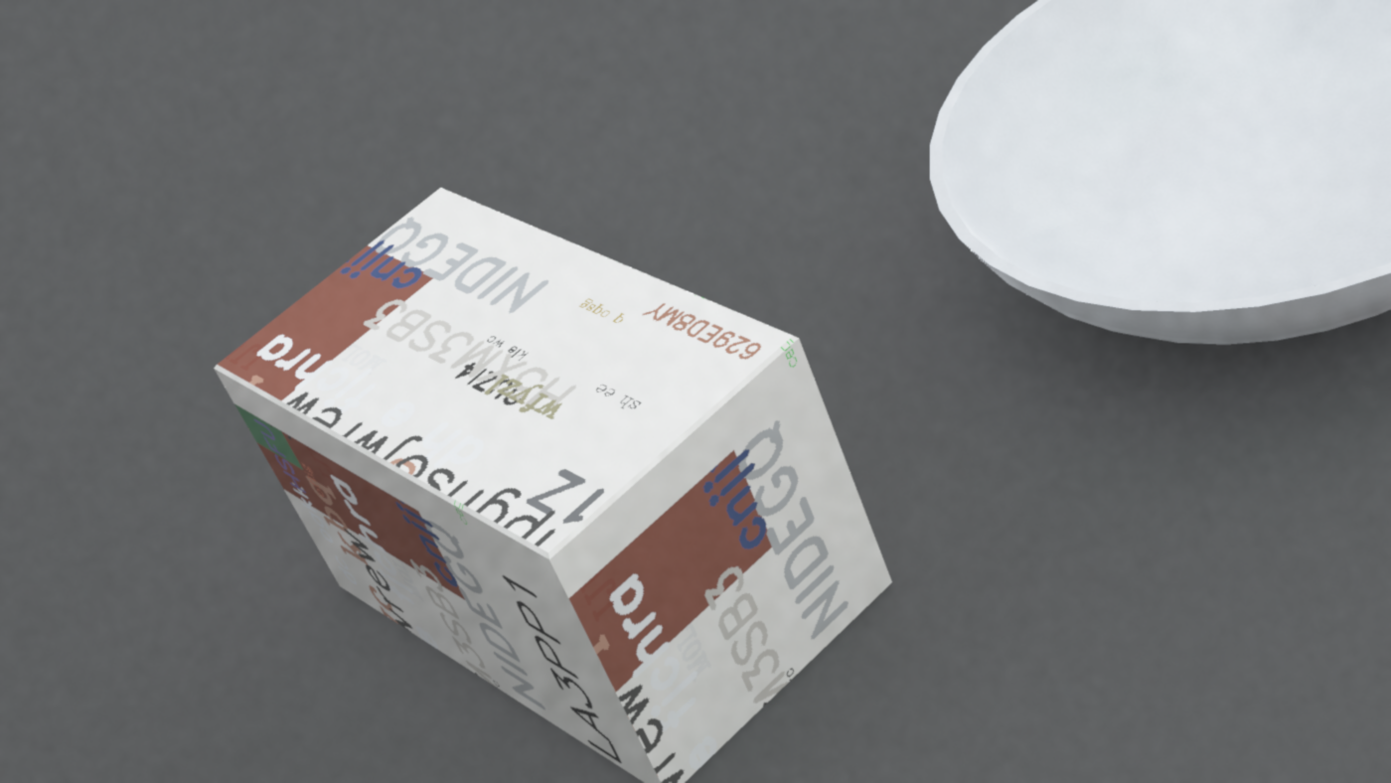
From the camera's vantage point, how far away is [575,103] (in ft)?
2.421

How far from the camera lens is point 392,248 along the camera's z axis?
22.48 inches

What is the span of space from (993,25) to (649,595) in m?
0.266

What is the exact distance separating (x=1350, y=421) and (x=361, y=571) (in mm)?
226

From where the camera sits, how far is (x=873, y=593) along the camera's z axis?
0.540 m

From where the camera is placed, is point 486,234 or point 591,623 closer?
point 591,623

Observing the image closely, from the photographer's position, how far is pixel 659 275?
658 millimetres

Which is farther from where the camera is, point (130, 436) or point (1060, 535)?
point (130, 436)

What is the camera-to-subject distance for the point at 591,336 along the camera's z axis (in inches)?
20.51

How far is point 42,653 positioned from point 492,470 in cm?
18.1

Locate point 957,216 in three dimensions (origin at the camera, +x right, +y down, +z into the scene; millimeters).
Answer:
(60, -40, 572)

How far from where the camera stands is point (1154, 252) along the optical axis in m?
0.594

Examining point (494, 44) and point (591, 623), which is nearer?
point (591, 623)

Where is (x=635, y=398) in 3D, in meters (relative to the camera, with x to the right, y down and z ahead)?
(-0.012, 0.002, 0.500)

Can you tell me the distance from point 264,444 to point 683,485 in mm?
124

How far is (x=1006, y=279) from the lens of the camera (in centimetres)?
55.6

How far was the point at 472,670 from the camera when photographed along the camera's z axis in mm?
563
